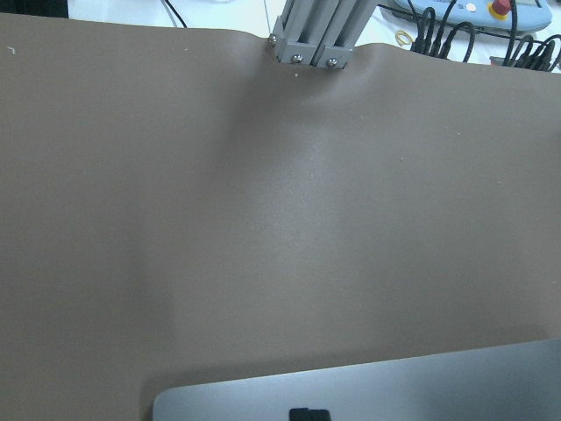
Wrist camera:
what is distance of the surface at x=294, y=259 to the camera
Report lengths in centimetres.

approx. 28.5 centimetres

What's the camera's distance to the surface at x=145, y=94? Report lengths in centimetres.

approx. 30.4 centimetres

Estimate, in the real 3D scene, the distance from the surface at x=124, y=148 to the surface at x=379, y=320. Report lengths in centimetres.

approx. 21.4 centimetres

